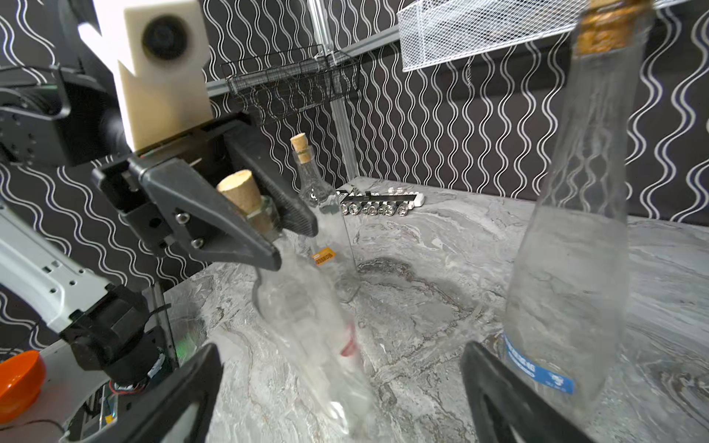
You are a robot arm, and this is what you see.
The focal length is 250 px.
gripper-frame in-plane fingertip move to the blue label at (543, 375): 16.8 centimeters to the right, 11.9 centimeters down
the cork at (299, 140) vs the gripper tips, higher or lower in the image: higher
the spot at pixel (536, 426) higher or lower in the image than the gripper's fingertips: lower
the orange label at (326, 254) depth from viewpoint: 39.6 centimeters
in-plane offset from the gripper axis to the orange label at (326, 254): 3.1 centimeters to the left, 13.9 centimeters down
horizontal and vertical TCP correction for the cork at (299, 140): 6.4 centimeters to the left, 2.3 centimeters up
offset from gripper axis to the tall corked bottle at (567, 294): 15.7 centimeters to the right, 3.6 centimeters down
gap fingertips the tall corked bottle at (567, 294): 17.7 centimeters
